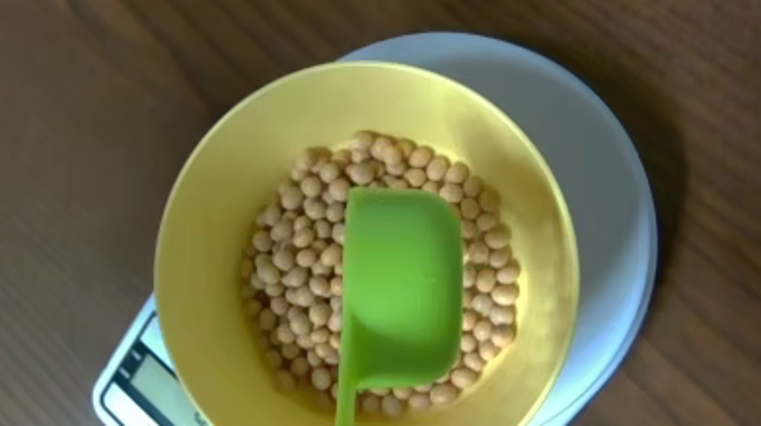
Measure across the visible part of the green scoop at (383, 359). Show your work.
True size ≈ 2.2 cm
Opposite edges: (342, 358), (455, 363)
Apparent size = √((455 - 342)² + (363 - 358)²) = 113 px
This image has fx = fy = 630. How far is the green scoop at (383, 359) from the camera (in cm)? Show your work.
Depth = focal length · true size / apparent size = 630 · 2.2 / 113 = 12.3 cm
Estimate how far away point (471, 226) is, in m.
0.199
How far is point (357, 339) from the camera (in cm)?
11.7
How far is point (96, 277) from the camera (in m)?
0.290
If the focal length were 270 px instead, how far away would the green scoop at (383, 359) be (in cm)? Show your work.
Depth = focal length · true size / apparent size = 270 · 2.2 / 113 = 5.3 cm
